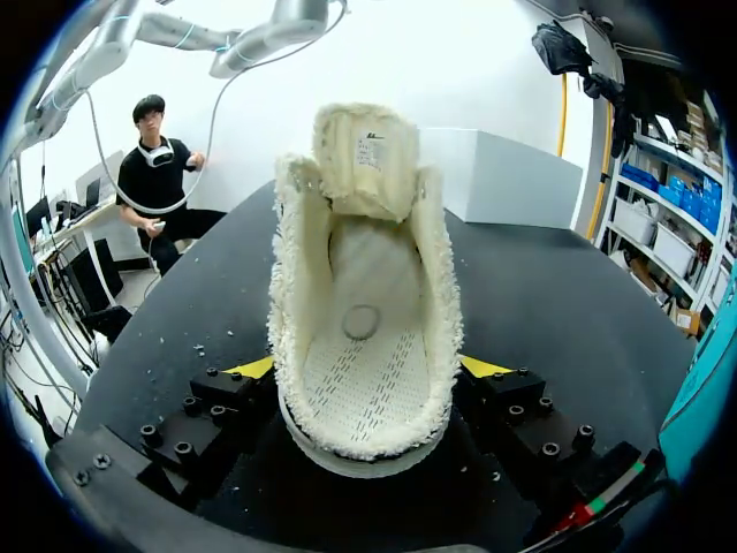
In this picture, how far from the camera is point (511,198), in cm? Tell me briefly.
Looks like 33.0 cm.
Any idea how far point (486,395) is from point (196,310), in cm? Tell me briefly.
19.5 cm or so.
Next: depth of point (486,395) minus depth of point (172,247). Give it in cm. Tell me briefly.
Roughly -76.3 cm.
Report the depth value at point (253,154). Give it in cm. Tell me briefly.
It's roughly 117.2 cm from the lens.
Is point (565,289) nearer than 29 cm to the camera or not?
yes
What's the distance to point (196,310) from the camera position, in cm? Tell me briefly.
15.3 cm.
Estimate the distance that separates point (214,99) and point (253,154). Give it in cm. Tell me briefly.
That's roughly 49.3 cm.
